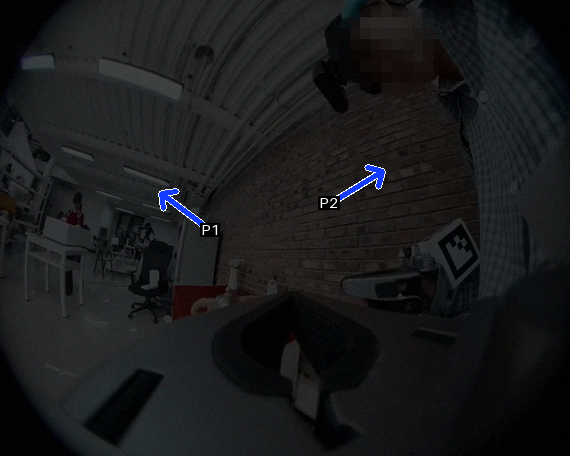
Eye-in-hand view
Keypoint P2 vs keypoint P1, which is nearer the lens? keypoint P2
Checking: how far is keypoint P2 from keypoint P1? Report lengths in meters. 5.34
